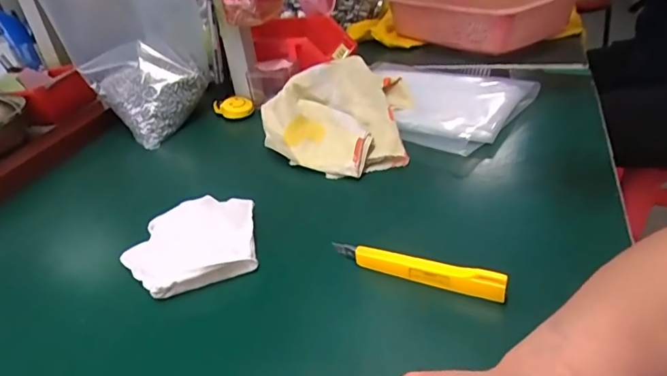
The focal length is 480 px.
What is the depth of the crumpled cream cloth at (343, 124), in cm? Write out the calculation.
Edge pixels: (264, 142), (391, 107)
True span ~ 15.1 cm
Apparent span = sqrt((391 - 264)**2 + (142 - 107)**2) = 132 px
Depth = focal length * true span / apparent span = 480 * 15.1 / 132 = 54.9 cm
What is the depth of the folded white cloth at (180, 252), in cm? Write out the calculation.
Edge pixels: (121, 263), (254, 221)
True span ~ 11.9 cm
Apparent span = sqrt((254 - 121)**2 + (263 - 221)**2) = 139 px
Depth = focal length * true span / apparent span = 480 * 11.9 / 139 = 41.1 cm
